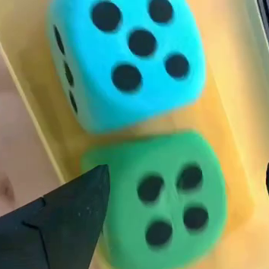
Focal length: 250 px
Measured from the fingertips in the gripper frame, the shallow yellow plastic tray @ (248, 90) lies 79 mm right, 4 mm up and 187 mm forward.
